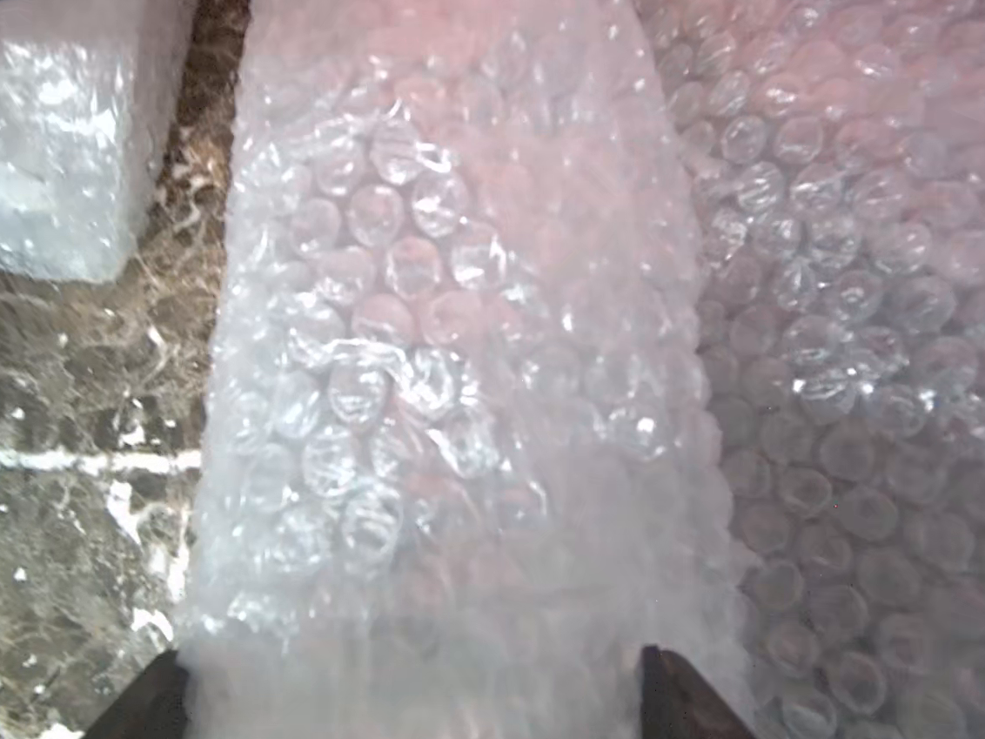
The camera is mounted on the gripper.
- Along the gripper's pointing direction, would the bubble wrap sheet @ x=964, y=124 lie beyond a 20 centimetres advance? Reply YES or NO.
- NO
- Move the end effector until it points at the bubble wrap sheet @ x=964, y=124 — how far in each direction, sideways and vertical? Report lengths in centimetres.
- right: 11 centimetres; up: 7 centimetres
